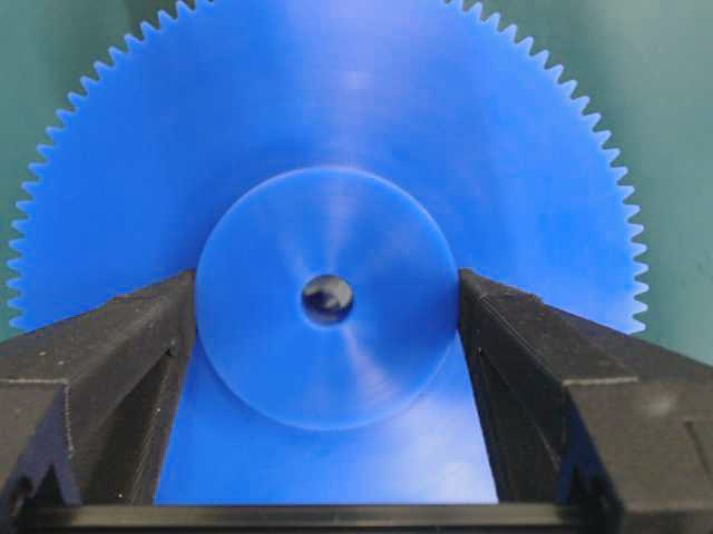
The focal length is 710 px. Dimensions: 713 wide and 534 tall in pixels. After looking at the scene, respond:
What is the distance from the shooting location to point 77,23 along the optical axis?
0.816ft

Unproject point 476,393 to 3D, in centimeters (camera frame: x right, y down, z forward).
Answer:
(2.8, 2.7, 14.8)

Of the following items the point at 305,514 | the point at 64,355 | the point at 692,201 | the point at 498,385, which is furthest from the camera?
the point at 692,201

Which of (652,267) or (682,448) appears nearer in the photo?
(682,448)

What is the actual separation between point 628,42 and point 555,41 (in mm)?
23

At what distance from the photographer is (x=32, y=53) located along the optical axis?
252mm

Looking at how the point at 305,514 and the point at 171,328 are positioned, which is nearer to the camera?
the point at 305,514

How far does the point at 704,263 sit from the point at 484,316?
0.136m

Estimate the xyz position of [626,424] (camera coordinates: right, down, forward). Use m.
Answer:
(0.035, 0.020, 0.089)

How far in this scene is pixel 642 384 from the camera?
0.094m

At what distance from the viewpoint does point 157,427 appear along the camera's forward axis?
0.464 ft

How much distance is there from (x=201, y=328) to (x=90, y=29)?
13.7 cm

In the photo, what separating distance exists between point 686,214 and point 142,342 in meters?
0.187

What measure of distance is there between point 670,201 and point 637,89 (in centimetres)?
3.9

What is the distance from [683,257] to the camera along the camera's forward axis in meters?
0.238

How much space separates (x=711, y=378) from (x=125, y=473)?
0.319 ft

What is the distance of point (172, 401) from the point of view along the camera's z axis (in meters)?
0.151

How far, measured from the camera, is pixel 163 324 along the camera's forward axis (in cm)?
14.1

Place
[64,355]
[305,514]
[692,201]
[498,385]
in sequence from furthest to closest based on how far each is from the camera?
[692,201], [498,385], [64,355], [305,514]

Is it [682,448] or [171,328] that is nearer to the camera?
[682,448]

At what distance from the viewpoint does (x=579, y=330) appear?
4.62 inches

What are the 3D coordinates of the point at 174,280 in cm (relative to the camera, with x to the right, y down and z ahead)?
(-3.7, 0.4, 15.5)

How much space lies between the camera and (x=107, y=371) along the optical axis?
115 mm
